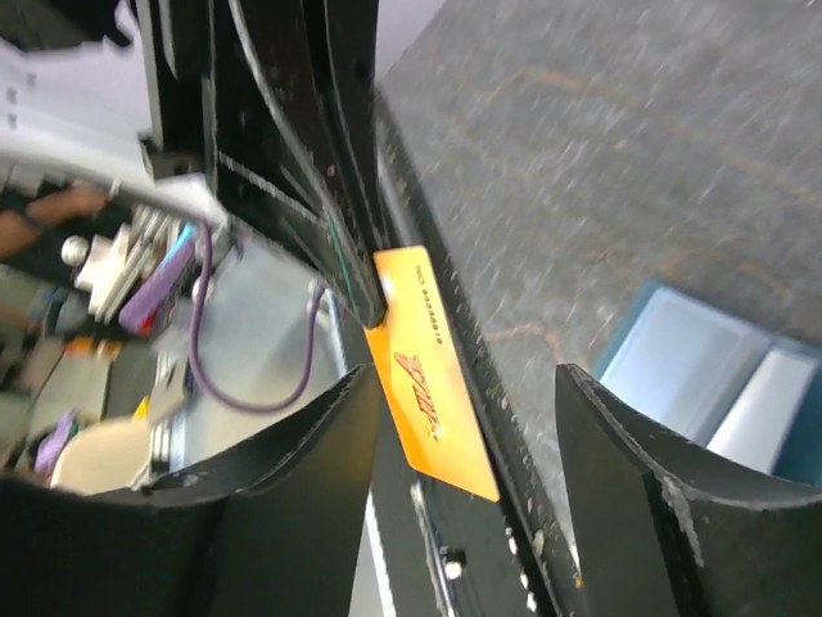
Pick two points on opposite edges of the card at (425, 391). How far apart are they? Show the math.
Actual span ≈ 8.5 cm
Edge pixels: (384, 249), (453, 485)
Span in pixels = √((453 - 384)² + (485 - 249)²) = 246 px
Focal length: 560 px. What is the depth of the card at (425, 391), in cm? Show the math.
Depth = focal length × actual span / span in pixels = 560 × 8.5 / 246 = 19.3 cm
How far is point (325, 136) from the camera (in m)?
0.173
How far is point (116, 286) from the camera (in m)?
1.243
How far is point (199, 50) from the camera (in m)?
0.166
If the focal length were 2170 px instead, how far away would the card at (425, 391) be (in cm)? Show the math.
Depth = focal length × actual span / span in pixels = 2170 × 8.5 / 246 = 75.0 cm
